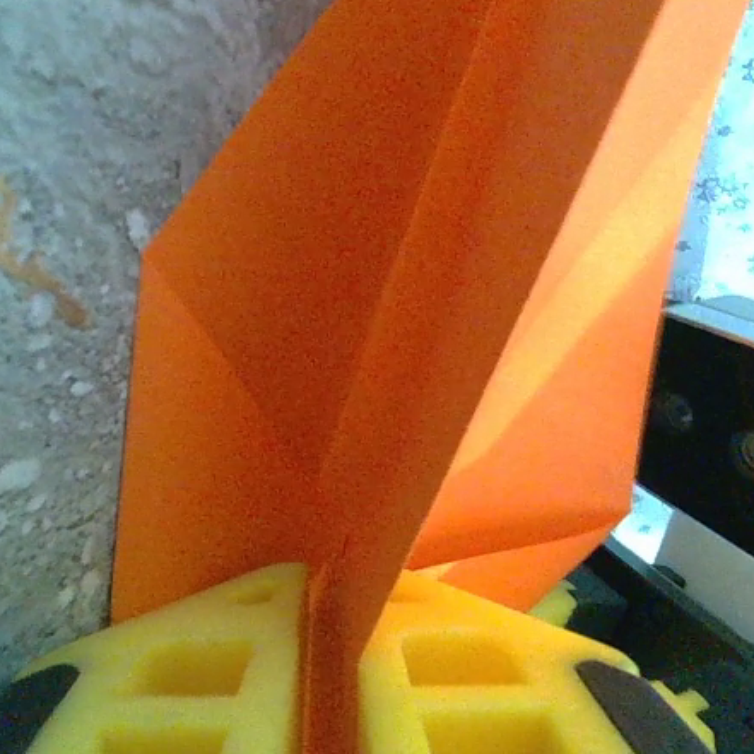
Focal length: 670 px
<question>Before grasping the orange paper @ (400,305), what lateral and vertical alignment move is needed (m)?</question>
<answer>0.009 m right, 0.042 m up.</answer>
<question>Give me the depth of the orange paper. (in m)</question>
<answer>0.078 m.</answer>
